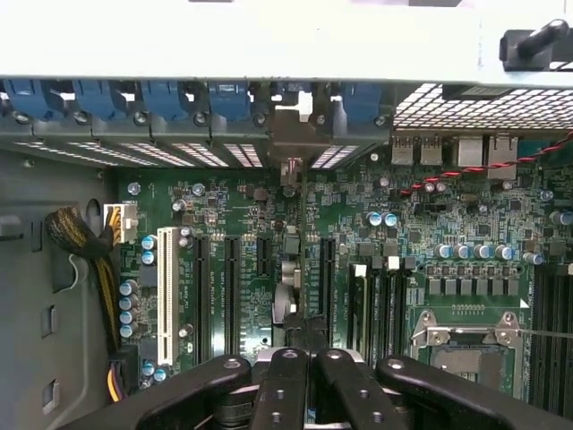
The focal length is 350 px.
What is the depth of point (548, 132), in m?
0.19
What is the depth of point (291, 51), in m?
0.08
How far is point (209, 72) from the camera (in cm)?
7.8
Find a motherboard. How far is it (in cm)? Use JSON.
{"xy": [421, 272], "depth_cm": 23.0}
